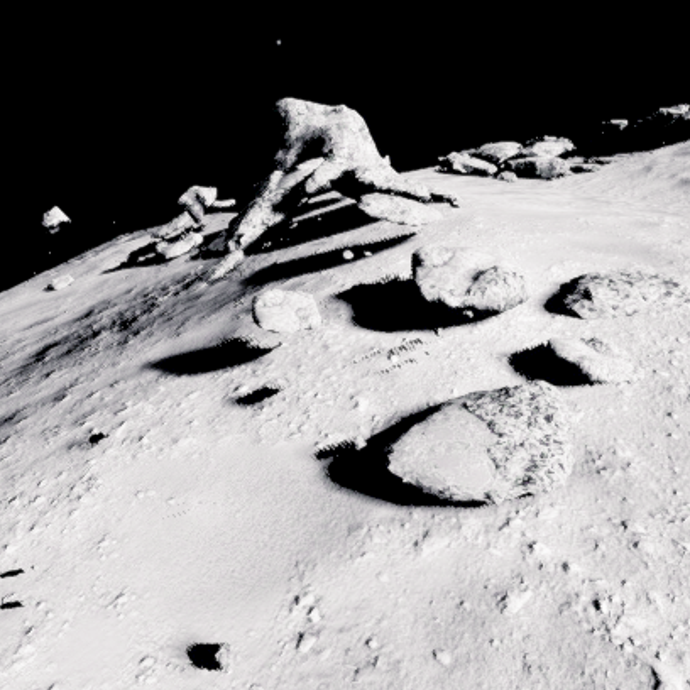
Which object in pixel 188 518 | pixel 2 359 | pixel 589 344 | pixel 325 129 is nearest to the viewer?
pixel 188 518

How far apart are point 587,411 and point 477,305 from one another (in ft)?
3.71

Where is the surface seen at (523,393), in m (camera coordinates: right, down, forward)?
(0.95, 0.26, 3.02)

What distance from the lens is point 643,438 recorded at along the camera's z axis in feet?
9.65

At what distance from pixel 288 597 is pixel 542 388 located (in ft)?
5.77

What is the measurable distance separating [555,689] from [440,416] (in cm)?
137

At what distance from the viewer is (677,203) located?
9.07 meters

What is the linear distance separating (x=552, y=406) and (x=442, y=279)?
1536 millimetres

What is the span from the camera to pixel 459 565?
2312 mm

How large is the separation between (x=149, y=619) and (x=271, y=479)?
94 cm

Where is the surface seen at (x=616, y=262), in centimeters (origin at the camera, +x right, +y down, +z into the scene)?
(240, -73, 511)

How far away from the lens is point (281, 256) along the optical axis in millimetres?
7653

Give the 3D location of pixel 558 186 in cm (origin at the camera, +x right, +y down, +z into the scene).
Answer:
(454, -339, 1219)

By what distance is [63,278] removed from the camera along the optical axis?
11.3 meters

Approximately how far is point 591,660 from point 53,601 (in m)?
2.21

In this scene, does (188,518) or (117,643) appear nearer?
(117,643)

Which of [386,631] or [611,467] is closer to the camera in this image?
[386,631]

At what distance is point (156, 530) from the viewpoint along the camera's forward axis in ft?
8.82

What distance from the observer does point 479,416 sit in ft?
9.46

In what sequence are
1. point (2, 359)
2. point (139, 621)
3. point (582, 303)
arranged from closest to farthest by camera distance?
point (139, 621) → point (582, 303) → point (2, 359)

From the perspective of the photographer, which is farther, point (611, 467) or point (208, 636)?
point (611, 467)

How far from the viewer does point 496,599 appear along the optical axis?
212cm

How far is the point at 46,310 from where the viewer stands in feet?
29.7
